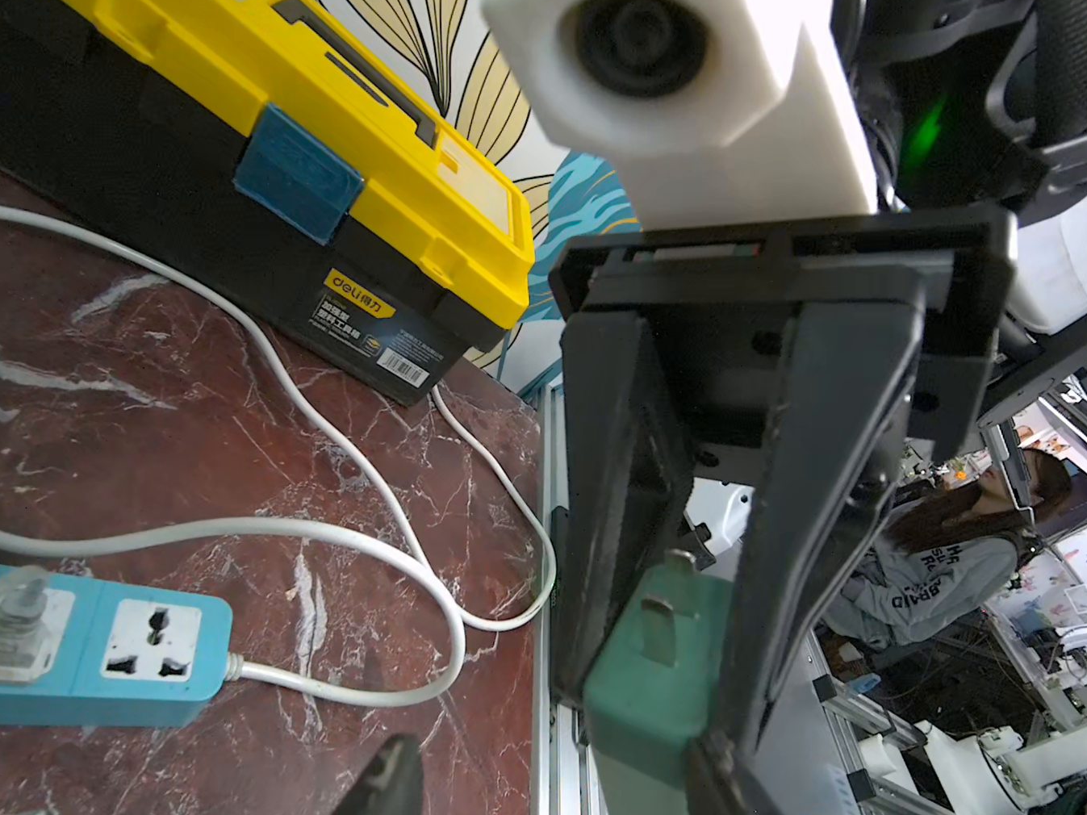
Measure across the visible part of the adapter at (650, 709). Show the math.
Physical size ~ 2.3 cm
Opposite edges: (582, 700), (707, 717)
Apparent size = sqrt((707 - 582)**2 + (717 - 700)**2) = 126 px
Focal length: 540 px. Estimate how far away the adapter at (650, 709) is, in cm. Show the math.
Distance from the camera = focal length * physical size / apparent size = 540 * 2.3 / 126 = 9.9 cm
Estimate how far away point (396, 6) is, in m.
0.497
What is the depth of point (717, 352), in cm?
12.8
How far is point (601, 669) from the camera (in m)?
0.108
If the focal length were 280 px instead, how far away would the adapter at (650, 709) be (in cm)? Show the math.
Distance from the camera = focal length * physical size / apparent size = 280 * 2.3 / 126 = 5.1 cm
